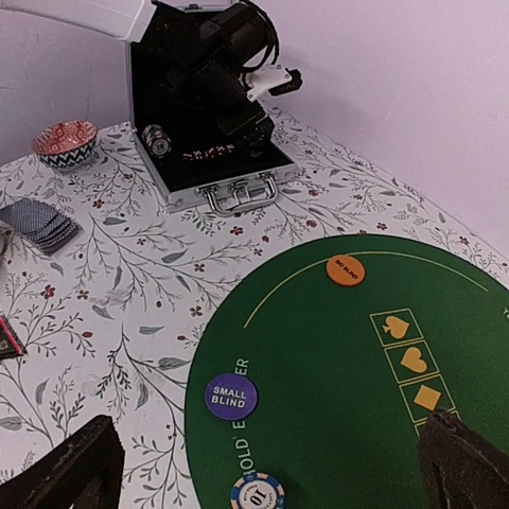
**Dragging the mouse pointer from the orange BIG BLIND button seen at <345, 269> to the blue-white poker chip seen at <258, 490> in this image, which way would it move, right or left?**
Left.

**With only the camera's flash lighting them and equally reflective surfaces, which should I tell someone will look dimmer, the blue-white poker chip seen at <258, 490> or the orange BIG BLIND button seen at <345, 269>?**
The orange BIG BLIND button.

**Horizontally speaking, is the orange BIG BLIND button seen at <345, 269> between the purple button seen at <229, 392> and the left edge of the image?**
No.

